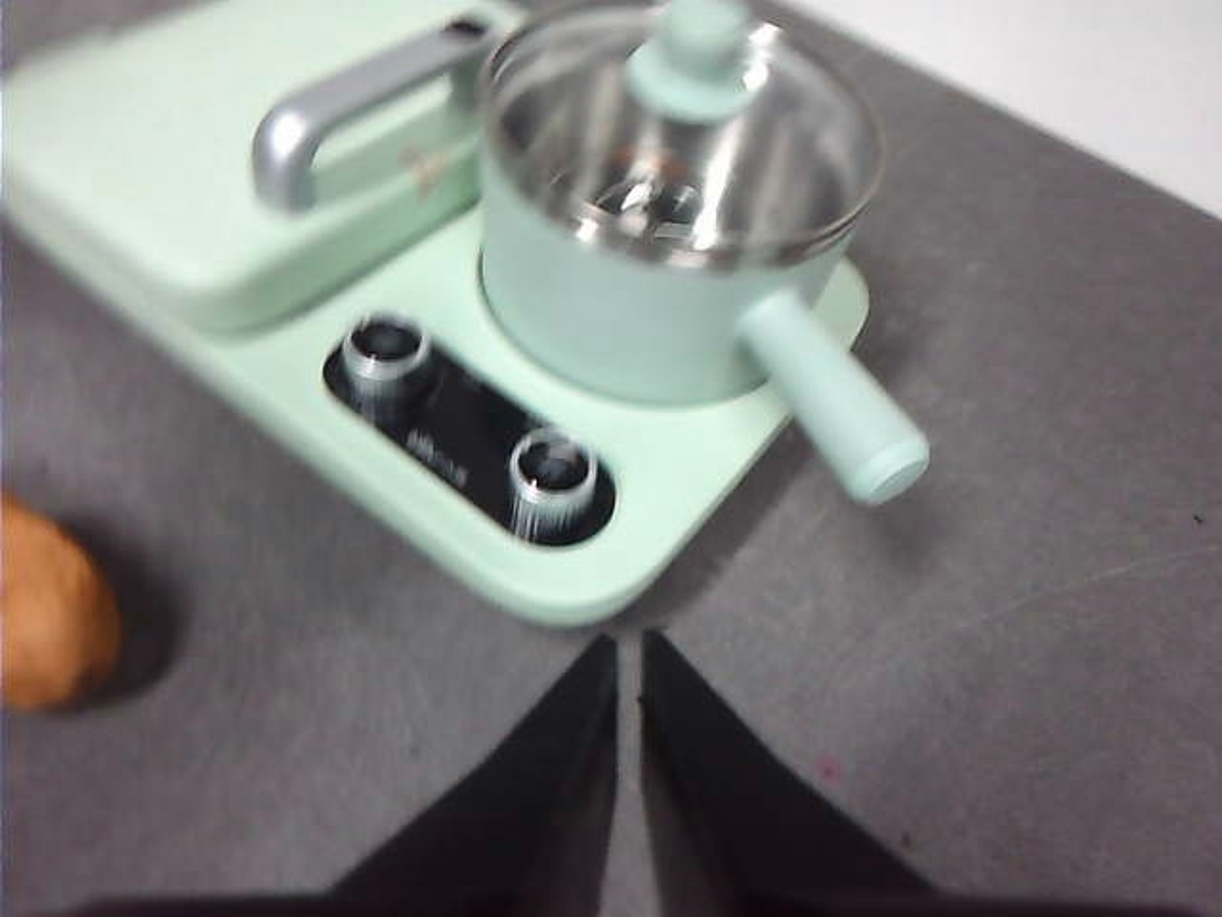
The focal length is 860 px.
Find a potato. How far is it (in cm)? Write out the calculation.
Position in the image: (62, 616)
Edges: (59, 528), (63, 704)
Size in pixels = √((63 − 59)² + (704 − 528)²) = 176 px
Actual size ≈ 6.1 cm
Distance from the camera = focal length × actual size / size in pixels = 860 × 6.1 / 176 = 29.8 cm
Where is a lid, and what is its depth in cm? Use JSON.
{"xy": [684, 167], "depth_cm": 38.4}
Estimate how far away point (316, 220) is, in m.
0.349
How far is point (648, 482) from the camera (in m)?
0.344
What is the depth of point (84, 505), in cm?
35.8
